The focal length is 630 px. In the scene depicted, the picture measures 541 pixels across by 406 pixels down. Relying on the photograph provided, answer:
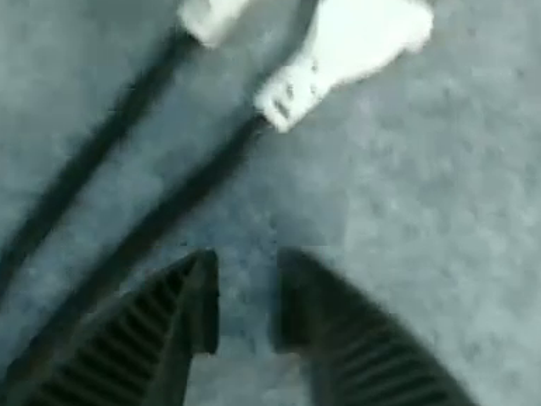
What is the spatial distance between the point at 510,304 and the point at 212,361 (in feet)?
0.205

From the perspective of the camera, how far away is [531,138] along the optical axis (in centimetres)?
13.7

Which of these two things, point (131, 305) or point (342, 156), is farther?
point (342, 156)

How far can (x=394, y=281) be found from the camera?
13.4 cm

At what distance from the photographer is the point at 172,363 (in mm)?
105

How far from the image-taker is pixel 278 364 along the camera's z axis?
0.437 ft

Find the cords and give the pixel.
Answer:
(87, 170)

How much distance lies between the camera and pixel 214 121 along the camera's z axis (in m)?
0.144

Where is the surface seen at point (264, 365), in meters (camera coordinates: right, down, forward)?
(-0.001, 0.033, 0.133)

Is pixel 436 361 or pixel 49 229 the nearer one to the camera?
pixel 436 361

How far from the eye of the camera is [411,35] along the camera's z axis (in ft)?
0.463

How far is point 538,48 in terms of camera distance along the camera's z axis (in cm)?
13.9

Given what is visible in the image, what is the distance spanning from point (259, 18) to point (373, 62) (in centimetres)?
2.9

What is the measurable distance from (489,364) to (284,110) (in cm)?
6.8

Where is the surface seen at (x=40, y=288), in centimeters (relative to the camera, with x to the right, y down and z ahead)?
(-5.1, 1.9, 14.4)

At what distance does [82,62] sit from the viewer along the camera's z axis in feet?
0.480

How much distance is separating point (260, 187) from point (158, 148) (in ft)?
0.084
